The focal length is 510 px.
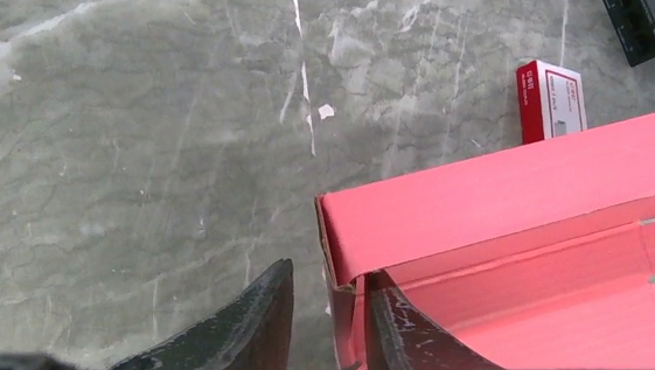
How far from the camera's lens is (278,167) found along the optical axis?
0.675ft

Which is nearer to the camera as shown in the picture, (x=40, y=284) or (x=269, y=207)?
(x=40, y=284)

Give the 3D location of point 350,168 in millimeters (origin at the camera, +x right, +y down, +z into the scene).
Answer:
(11, -7, 222)

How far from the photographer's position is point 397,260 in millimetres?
115

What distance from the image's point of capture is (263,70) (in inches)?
8.42

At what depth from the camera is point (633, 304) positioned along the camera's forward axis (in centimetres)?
18.4

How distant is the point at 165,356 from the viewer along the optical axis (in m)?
0.080

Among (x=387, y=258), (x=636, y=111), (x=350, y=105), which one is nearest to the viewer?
(x=387, y=258)

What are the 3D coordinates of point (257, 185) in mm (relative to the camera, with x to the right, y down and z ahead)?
(-27, 0, 200)

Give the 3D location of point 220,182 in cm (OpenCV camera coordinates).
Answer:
(-4.0, -0.1, 19.3)

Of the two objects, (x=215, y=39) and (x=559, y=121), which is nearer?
(x=215, y=39)

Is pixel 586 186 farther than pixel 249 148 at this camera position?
No

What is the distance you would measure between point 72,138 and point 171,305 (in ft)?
0.215

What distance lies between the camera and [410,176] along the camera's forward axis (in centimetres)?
12.6

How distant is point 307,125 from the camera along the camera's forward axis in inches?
8.53

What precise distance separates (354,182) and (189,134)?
0.234 feet

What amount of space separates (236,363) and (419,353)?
0.029 m

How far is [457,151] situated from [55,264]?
0.596ft

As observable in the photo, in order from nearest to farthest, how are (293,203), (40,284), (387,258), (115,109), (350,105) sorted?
(387,258), (40,284), (115,109), (293,203), (350,105)

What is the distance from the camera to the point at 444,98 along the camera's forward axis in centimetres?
25.7

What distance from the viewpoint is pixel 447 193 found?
12.3cm

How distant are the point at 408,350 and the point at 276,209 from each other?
0.414 ft

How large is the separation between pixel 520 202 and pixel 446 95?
0.483 ft
